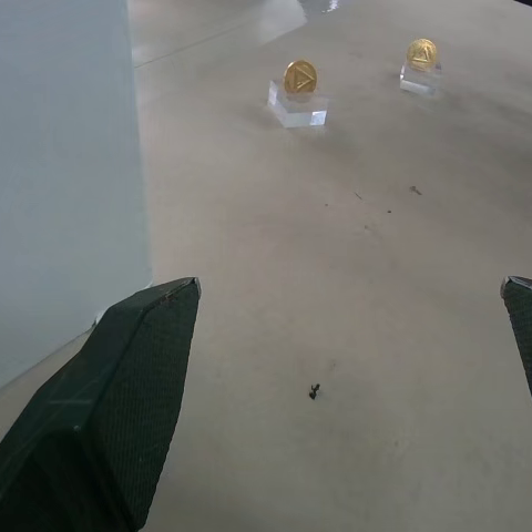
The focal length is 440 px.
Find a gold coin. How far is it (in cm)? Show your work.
Location: (300, 74)
Edge pixels: (284, 76), (316, 76)
Apparent size = 316 − 284 = 32 px
Physical size ≈ 1.9 cm
Distance from the camera = focal length × physical size / apparent size = 440 × 1.9 / 32 = 26.1 cm
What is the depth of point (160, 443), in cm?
7.5
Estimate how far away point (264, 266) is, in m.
0.184
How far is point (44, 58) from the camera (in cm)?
9.3
